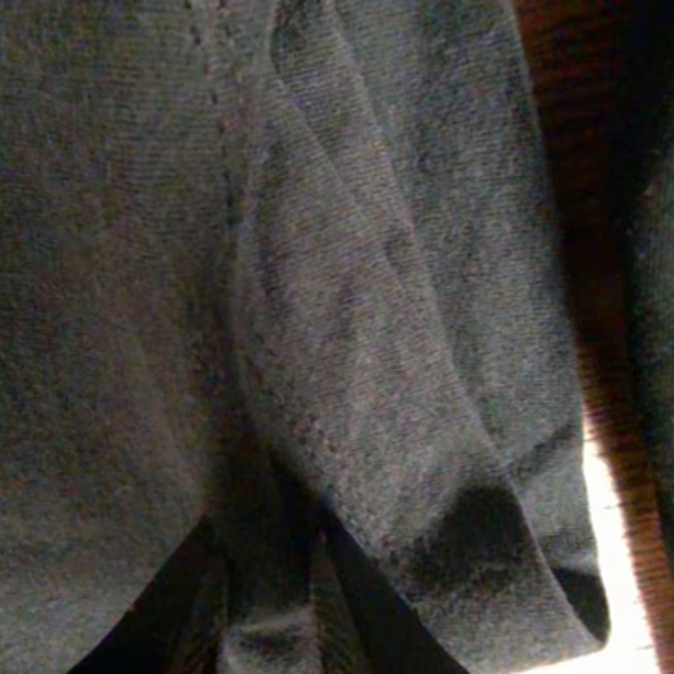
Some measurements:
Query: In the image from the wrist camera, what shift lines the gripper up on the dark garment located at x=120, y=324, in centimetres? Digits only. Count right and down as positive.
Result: -2.1, -3.6
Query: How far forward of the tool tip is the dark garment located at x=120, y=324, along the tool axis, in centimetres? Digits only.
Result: 0.8
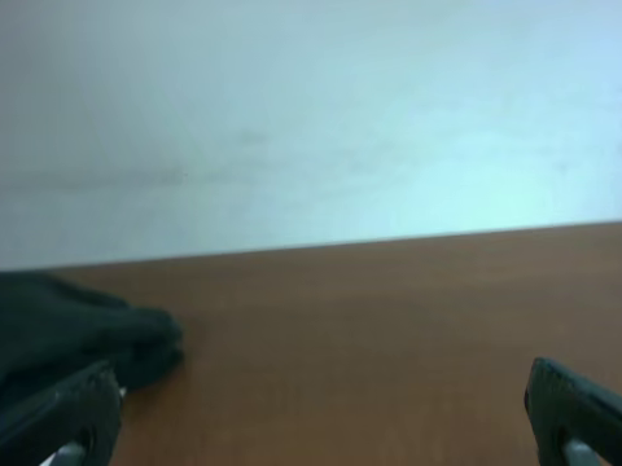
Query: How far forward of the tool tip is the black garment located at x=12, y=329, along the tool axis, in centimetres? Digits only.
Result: 16.4
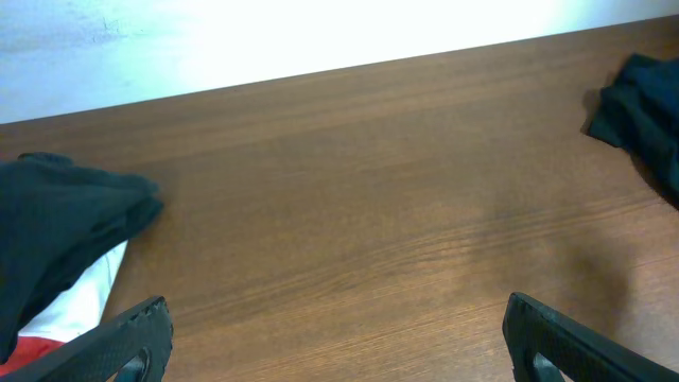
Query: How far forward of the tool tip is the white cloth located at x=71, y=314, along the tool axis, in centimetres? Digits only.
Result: 19.6
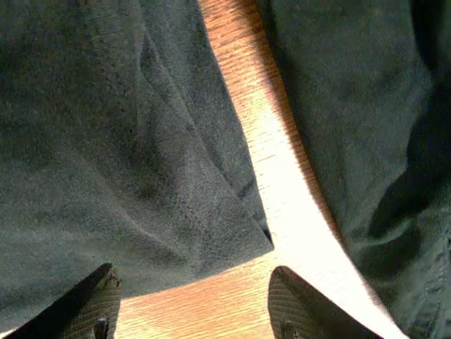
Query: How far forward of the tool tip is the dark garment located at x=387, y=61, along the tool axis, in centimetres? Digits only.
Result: 3.4
